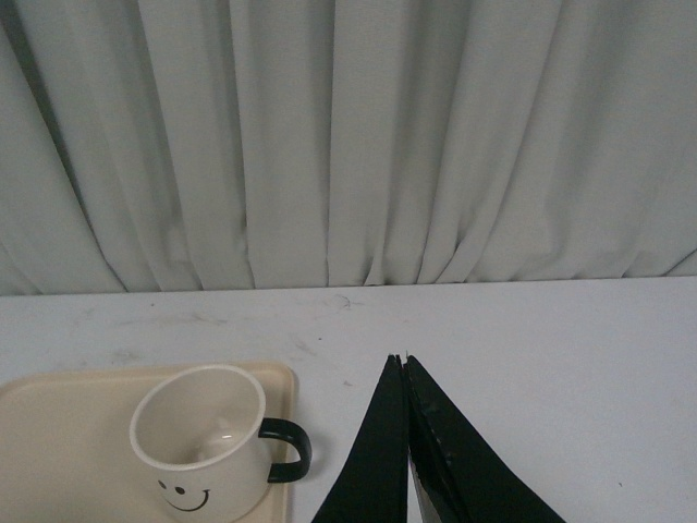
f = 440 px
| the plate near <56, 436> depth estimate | 404 mm |
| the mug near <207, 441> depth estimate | 391 mm |
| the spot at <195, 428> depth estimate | 376 mm |
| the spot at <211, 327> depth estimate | 539 mm |
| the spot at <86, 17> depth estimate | 382 mm |
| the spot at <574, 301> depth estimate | 583 mm |
